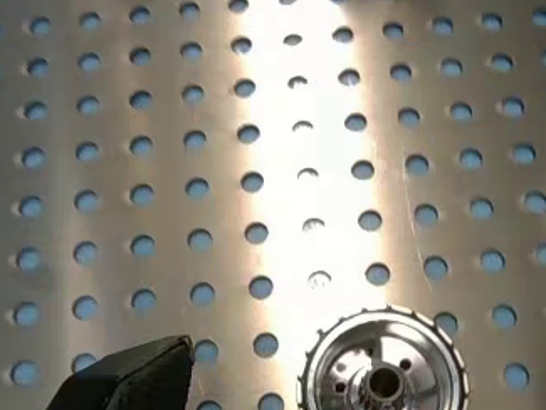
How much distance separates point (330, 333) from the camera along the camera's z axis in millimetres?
144

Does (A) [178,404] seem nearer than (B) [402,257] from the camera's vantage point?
Yes

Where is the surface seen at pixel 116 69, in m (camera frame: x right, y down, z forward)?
(-0.045, -0.039, 0.202)

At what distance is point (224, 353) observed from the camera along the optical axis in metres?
0.165

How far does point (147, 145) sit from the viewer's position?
0.633 feet

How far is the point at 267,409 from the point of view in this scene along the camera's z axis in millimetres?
159

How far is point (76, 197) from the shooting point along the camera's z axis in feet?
0.618

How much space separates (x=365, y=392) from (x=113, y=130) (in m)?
0.105

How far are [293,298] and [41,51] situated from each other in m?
0.109

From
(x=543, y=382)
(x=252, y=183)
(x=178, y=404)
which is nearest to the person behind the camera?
(x=178, y=404)

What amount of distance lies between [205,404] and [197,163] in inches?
2.56

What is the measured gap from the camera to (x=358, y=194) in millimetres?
176

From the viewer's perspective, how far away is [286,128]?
7.34 inches

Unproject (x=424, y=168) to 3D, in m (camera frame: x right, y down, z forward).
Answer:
(0.041, -0.010, 0.177)

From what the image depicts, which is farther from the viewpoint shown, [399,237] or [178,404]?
[399,237]

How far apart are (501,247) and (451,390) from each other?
0.149 ft

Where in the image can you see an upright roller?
(383, 390)

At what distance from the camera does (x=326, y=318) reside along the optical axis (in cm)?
16.4
